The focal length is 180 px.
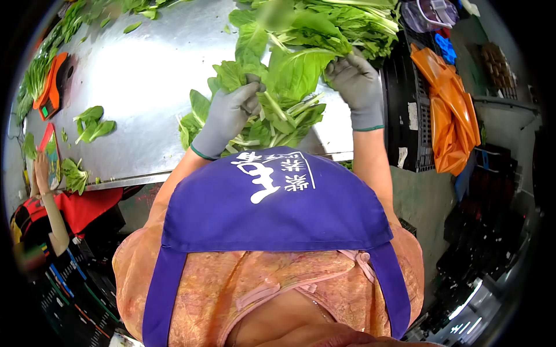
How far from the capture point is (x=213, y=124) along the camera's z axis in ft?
0.933

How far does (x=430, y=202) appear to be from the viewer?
6.344 feet

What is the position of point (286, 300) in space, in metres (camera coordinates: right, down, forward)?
(0.009, 0.112, 0.126)

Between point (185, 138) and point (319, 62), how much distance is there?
0.378 metres

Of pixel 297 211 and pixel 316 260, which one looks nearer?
pixel 316 260

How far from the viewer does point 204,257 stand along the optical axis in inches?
5.87

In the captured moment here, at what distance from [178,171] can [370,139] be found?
0.369 meters

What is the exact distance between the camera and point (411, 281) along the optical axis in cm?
12.6

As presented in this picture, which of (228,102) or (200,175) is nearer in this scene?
(200,175)

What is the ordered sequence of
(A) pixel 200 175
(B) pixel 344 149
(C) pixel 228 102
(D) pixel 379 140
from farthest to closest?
(B) pixel 344 149
(D) pixel 379 140
(C) pixel 228 102
(A) pixel 200 175

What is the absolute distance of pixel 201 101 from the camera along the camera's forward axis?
1.284 ft

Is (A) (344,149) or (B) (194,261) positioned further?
(A) (344,149)

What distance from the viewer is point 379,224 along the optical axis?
170 mm

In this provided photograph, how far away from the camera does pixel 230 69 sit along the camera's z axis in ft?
0.808

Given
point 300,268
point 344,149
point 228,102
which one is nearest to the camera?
point 300,268

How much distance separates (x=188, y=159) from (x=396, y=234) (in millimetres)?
356

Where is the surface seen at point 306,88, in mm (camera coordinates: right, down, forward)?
(40, -108, 211)

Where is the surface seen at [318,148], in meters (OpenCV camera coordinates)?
(0.119, -0.064, 0.484)

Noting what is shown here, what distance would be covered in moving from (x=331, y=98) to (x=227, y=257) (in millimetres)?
475

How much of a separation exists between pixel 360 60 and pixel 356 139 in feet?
0.503

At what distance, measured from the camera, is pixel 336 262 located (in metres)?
0.140

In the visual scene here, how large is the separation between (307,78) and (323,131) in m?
0.280

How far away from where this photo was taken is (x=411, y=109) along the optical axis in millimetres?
358
